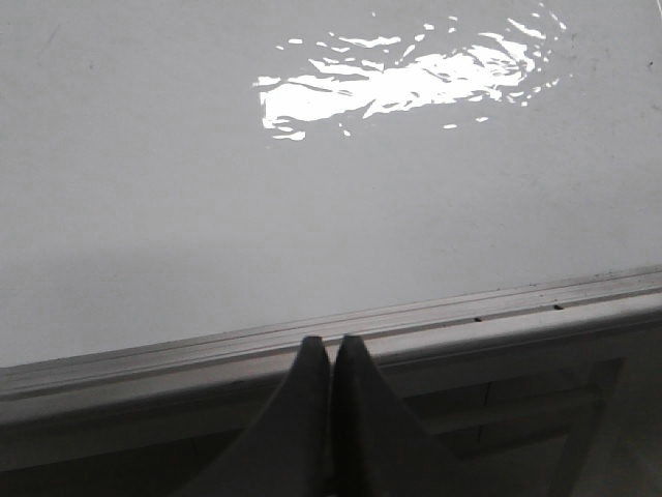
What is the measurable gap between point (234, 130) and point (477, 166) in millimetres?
101

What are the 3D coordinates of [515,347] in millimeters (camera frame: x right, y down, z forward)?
(69, 45, 193)

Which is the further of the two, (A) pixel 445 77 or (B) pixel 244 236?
(A) pixel 445 77

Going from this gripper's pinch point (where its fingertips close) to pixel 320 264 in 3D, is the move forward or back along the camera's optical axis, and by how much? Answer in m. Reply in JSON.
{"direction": "forward", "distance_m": 0.080}

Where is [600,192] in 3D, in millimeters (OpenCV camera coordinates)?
(112, -15, 214)

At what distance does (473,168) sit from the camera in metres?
0.211

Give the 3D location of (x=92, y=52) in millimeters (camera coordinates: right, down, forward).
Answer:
(-96, -70, 206)

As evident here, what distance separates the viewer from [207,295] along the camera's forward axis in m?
0.189

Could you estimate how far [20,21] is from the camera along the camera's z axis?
0.675 ft

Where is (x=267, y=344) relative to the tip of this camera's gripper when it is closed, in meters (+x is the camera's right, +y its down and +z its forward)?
(-0.023, 0.009, 0.068)

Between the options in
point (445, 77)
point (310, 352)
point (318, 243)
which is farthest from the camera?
point (445, 77)

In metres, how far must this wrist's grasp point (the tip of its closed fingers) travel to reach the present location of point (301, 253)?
0.084

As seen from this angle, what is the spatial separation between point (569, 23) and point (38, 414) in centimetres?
26.1

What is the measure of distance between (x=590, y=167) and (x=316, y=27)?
0.427ft

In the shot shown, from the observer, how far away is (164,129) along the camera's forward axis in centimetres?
20.3

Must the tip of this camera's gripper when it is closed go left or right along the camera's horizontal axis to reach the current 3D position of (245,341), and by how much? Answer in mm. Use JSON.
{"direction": "left", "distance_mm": 31}

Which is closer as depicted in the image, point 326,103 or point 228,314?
point 228,314

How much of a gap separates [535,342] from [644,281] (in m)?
0.055

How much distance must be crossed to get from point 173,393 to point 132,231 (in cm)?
6.2

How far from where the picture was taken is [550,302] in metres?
0.198

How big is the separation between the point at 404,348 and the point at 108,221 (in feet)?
0.396

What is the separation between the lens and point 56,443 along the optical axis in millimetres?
169

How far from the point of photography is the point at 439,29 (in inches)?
8.86

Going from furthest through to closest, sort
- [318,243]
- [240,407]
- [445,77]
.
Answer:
1. [445,77]
2. [318,243]
3. [240,407]

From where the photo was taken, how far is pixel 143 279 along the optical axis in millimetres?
189

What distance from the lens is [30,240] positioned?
0.189 metres
